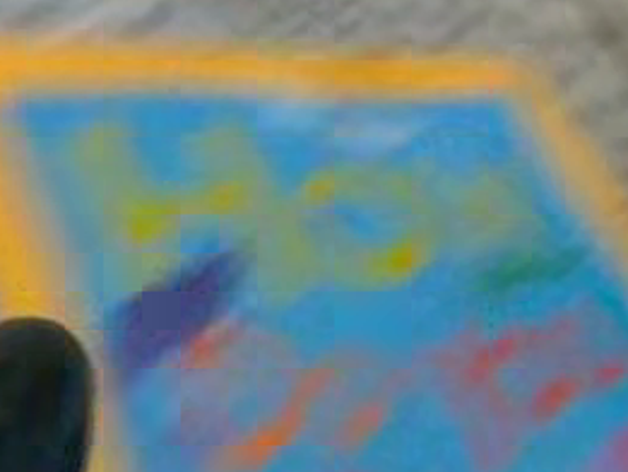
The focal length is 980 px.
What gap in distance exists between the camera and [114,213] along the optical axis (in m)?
0.183

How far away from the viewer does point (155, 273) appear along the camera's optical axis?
17.7 cm

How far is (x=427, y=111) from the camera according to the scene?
24.1 centimetres

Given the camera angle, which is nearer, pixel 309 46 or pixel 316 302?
pixel 316 302

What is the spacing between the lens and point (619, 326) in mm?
211

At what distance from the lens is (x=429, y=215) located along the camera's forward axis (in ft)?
0.701

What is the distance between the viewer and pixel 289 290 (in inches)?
7.27

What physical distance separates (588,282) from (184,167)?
93 millimetres

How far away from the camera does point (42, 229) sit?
6.89 inches

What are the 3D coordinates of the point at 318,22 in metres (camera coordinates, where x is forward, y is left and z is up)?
(0.253, -0.002, 0.053)

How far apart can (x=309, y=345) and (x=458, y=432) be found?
0.104ft

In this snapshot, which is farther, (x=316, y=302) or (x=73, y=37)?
(x=73, y=37)

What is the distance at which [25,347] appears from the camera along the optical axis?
93mm

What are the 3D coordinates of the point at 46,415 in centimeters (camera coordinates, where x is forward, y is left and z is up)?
(8.7, 2.4, -1.6)

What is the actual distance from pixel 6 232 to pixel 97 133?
1.27 inches

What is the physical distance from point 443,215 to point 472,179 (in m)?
0.018

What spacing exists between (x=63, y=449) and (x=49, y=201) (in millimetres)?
96

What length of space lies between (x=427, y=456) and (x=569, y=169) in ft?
0.348

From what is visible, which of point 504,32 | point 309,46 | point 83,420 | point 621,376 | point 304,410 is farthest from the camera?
point 504,32

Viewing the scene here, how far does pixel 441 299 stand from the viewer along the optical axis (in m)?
0.197

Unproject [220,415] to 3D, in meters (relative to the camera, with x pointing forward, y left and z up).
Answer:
(0.162, 0.015, -0.030)

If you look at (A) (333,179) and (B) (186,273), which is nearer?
(B) (186,273)

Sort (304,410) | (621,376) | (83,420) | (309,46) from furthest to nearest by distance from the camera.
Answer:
1. (309,46)
2. (621,376)
3. (304,410)
4. (83,420)
